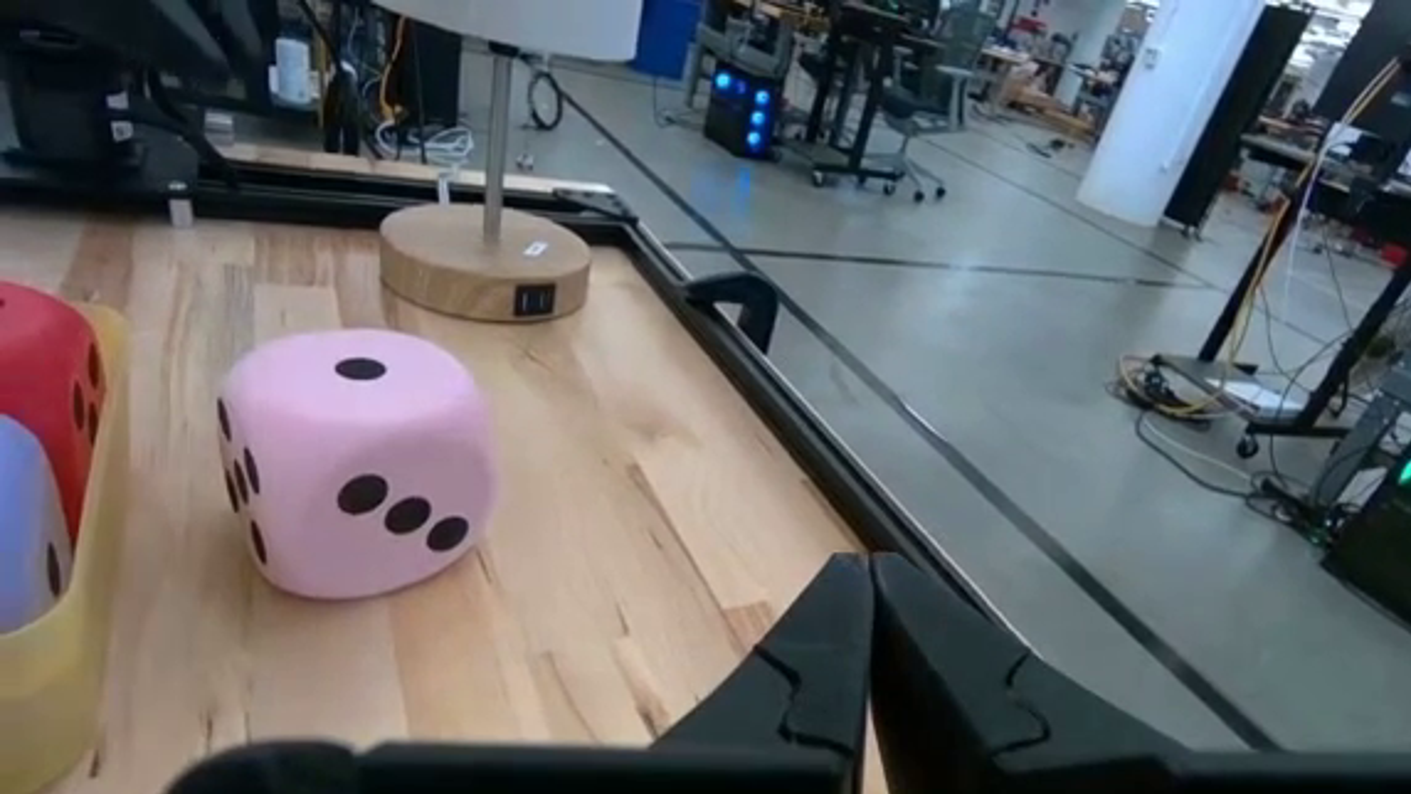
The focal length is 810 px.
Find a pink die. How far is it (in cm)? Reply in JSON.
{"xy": [353, 410], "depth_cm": 27.4}
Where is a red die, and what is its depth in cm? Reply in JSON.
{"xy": [53, 368], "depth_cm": 26.4}
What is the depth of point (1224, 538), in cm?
239.3
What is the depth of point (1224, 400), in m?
3.106
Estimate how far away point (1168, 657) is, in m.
1.864
